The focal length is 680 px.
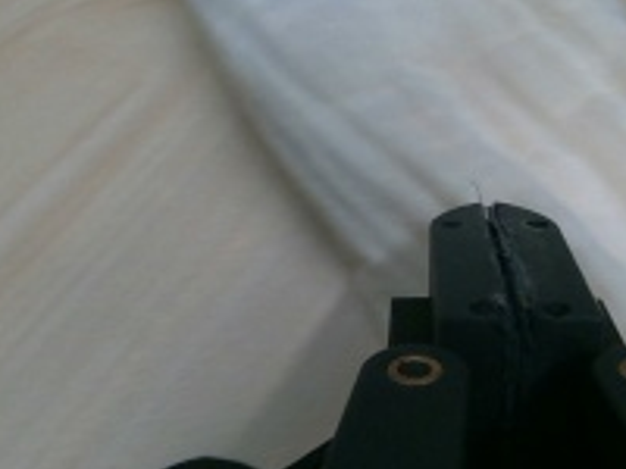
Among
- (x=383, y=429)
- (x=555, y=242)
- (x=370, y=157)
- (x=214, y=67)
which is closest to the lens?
(x=383, y=429)

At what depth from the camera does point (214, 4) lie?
13.7cm

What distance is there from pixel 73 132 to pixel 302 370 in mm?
66

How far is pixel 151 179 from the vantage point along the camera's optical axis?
135 millimetres

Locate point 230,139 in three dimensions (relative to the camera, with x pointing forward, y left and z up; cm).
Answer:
(13.6, 1.5, 1.9)

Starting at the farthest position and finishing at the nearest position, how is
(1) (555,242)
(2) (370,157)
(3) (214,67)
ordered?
(3) (214,67), (2) (370,157), (1) (555,242)

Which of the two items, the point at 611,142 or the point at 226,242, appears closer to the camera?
the point at 611,142

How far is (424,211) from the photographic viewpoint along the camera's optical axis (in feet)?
0.341

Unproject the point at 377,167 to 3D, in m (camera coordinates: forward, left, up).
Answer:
(0.109, -0.011, 0.011)

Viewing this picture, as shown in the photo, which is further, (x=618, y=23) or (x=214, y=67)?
(x=214, y=67)

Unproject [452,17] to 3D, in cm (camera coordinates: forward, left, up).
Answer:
(12.4, -2.6, 4.1)

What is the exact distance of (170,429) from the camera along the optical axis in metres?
0.117

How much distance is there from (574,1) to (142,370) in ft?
0.340

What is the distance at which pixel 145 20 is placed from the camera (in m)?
0.149

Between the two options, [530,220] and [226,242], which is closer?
[530,220]

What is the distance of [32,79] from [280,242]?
0.205 feet

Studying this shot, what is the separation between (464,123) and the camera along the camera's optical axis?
111 mm

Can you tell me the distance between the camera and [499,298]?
7.8 cm

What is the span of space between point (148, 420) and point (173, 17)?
0.269ft

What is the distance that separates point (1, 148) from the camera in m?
0.141

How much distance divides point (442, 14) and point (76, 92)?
7.4 cm

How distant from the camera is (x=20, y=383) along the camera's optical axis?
124 mm
